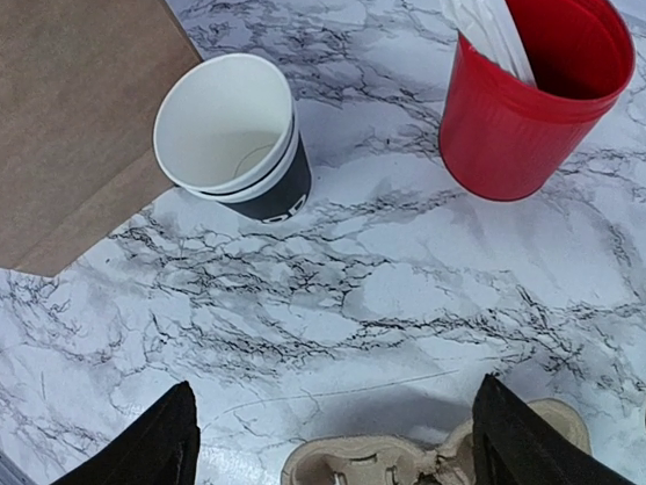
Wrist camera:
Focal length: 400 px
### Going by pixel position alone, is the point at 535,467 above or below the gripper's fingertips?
Below.

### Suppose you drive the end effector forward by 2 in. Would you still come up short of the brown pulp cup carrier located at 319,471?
Yes.

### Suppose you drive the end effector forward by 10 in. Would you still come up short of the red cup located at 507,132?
No.

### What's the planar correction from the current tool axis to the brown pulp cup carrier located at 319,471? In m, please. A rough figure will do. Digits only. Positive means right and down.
(-0.01, 0.20)

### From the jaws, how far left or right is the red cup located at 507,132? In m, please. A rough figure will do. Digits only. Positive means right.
0.10

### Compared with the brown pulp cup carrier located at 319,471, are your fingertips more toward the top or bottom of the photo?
Top.

